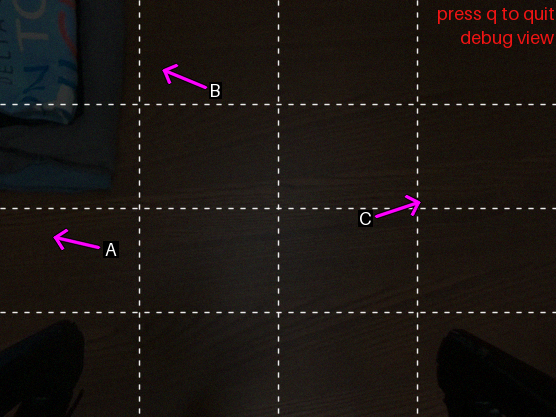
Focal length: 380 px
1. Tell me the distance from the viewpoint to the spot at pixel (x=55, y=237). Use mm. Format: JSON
{"answer_mm": 462}
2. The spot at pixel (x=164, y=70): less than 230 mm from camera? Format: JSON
{"answer": false}
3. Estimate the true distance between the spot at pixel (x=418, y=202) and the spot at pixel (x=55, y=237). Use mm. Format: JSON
{"answer_mm": 496}
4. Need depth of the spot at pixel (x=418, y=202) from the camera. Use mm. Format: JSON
{"answer_mm": 553}
